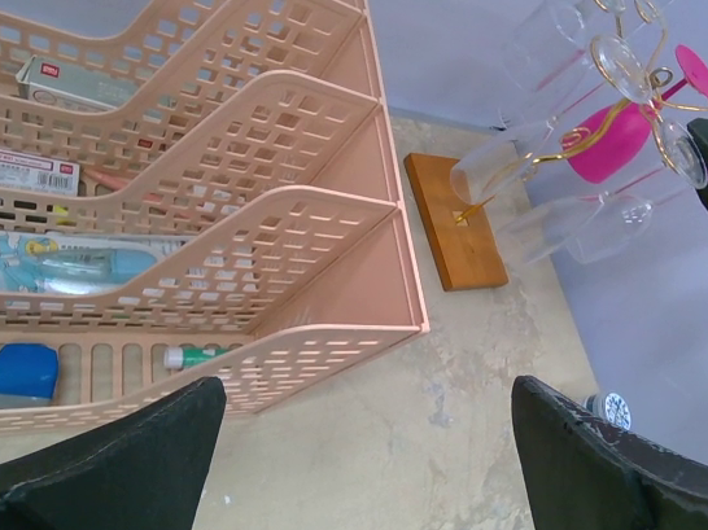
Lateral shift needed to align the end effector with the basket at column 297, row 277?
6.5 cm left
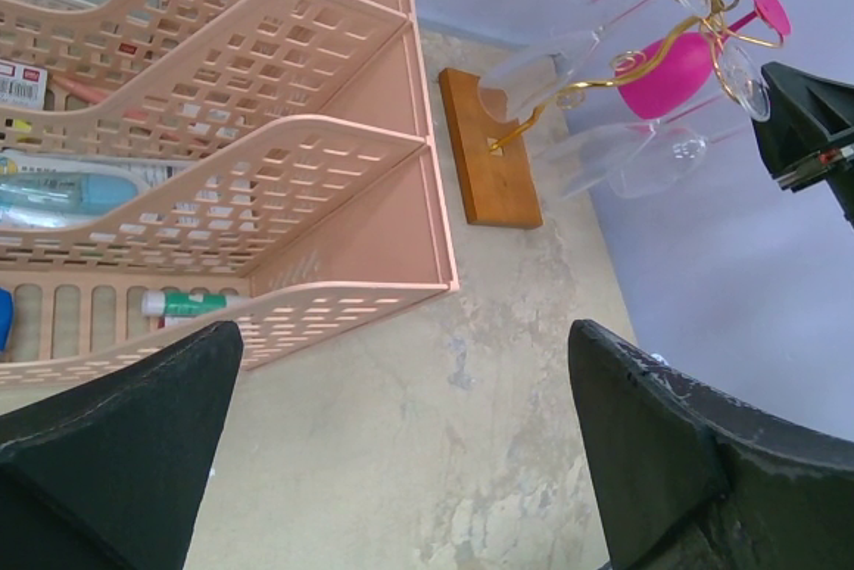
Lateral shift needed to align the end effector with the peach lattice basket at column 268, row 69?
9.4 cm left
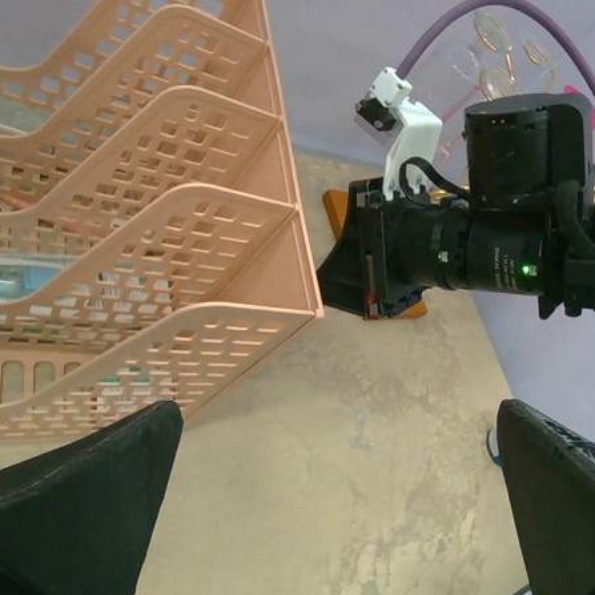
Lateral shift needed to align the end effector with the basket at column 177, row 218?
11.5 cm left
